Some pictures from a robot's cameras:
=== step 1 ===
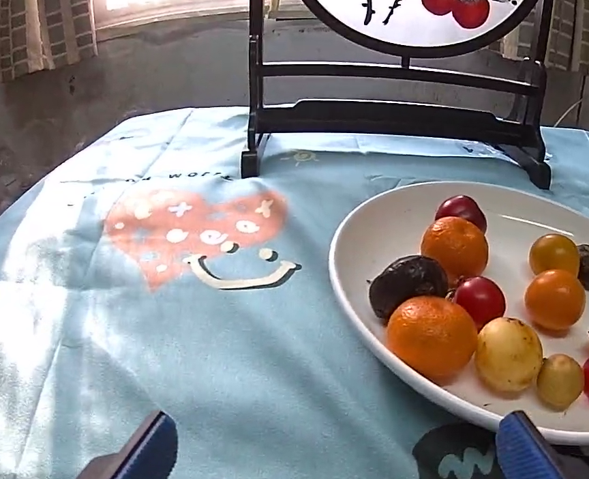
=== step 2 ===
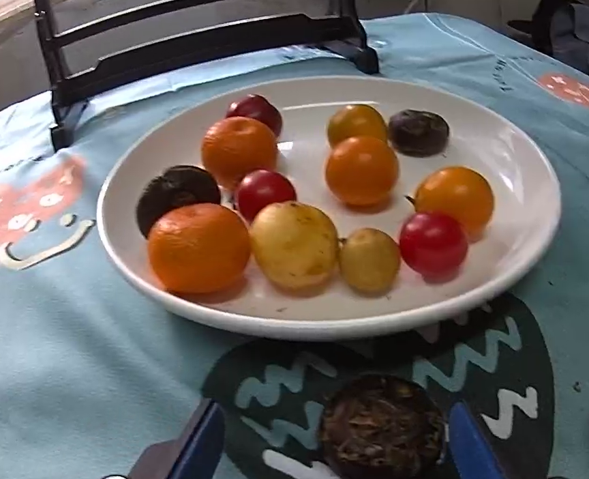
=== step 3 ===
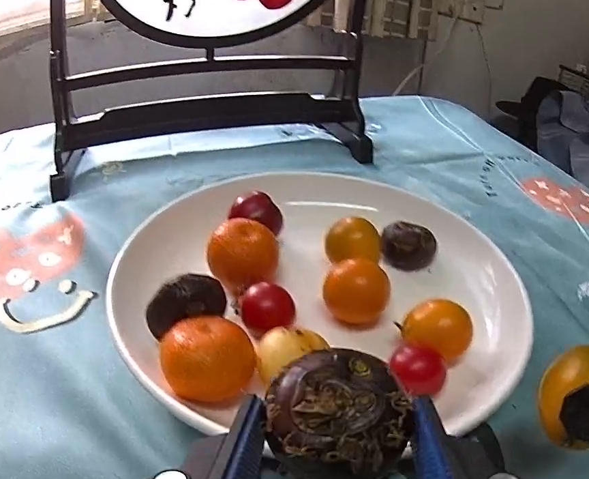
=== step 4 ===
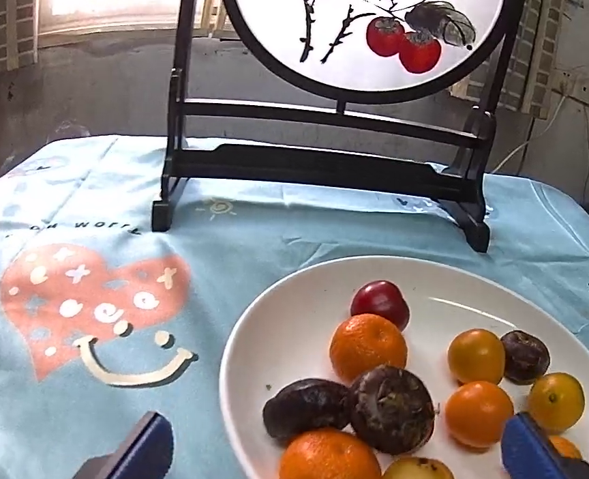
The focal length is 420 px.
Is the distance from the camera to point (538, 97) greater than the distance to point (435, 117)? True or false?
False.
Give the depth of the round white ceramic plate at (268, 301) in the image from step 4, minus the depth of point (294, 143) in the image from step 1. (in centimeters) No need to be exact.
-26
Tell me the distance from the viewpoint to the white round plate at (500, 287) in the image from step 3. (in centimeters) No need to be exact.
25
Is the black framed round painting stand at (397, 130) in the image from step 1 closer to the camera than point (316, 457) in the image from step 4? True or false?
False.
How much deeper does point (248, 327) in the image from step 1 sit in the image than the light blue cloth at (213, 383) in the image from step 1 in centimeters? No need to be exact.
3
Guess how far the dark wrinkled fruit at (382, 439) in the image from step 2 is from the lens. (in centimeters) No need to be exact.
12
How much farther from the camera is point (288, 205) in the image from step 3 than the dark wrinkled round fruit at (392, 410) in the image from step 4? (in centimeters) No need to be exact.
17
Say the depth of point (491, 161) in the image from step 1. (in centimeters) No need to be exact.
48
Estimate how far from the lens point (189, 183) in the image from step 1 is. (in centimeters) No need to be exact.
40
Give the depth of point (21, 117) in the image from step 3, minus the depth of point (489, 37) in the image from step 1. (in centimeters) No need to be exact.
50
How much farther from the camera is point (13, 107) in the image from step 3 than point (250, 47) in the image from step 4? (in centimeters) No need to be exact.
47
